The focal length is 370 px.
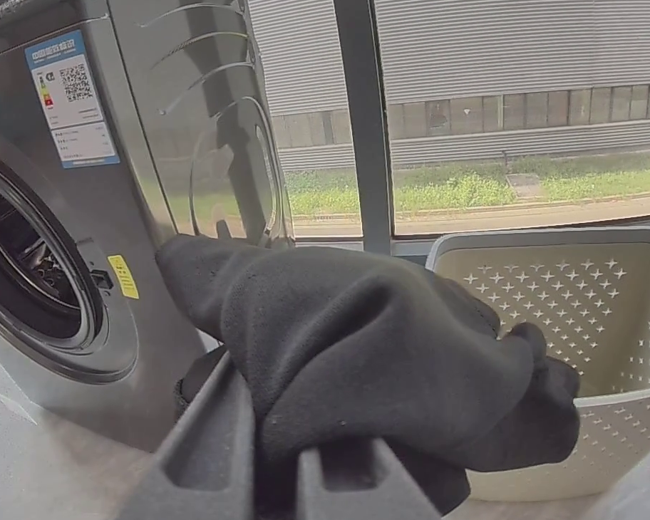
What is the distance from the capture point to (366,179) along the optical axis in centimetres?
80.3

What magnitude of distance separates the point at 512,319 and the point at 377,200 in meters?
0.377

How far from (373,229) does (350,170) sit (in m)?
0.174

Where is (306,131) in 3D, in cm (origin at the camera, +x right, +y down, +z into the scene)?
(-4.1, -31.8, 88.4)

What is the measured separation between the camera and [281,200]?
2.183 ft

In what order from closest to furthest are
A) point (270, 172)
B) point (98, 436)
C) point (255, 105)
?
point (255, 105), point (270, 172), point (98, 436)

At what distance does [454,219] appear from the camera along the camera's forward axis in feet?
3.263

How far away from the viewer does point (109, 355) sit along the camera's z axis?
46.7 cm

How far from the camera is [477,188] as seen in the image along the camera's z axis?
93.0 centimetres

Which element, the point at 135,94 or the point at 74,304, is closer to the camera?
the point at 135,94

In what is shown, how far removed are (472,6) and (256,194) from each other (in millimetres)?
611

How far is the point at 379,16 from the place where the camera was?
2.229 feet

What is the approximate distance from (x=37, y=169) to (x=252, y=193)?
0.969ft

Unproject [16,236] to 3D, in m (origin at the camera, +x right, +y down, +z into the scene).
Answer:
(-0.571, -0.009, 0.556)

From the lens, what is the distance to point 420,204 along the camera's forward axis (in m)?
0.977

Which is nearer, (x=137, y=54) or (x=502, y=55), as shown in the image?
(x=137, y=54)

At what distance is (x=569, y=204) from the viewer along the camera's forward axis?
0.926m

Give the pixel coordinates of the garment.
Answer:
(380,346)
